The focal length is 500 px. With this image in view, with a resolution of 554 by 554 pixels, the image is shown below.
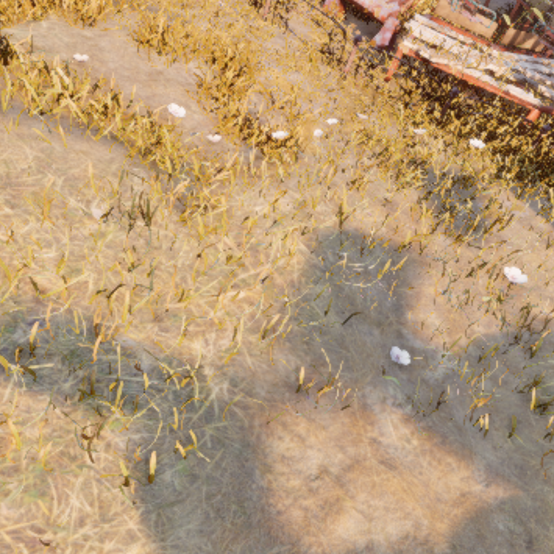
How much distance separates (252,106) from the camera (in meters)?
8.25

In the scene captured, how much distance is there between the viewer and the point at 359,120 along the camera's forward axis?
8.98 metres

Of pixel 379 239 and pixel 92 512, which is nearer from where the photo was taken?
pixel 92 512

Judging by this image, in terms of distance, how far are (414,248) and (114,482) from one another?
4.90 metres

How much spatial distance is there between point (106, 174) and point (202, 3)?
606 centimetres

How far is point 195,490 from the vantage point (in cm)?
358

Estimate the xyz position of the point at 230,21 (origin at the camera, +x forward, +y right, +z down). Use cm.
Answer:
(1003, -80, -463)

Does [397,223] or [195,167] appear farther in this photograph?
[397,223]

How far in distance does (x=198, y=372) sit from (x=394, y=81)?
8.53 metres

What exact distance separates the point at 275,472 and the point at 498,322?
3.87m

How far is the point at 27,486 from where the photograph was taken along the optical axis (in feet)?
10.5

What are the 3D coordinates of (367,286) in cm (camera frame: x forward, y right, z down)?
(606, 113, 15)

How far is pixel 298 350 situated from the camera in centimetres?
502

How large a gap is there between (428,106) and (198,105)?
4.90 metres

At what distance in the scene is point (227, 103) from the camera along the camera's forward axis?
24.9 ft

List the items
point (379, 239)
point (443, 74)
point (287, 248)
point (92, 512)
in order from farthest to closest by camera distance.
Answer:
point (443, 74), point (379, 239), point (287, 248), point (92, 512)

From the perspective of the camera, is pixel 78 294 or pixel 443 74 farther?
pixel 443 74

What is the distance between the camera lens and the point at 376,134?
8043 mm

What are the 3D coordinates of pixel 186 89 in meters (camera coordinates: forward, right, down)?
(7.94, -1.29, -2.69)

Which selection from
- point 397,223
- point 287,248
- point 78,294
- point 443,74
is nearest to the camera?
point 78,294

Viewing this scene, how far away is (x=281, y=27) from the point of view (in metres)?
10.6

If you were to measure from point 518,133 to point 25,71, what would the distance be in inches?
328

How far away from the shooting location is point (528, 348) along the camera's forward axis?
5.67 m
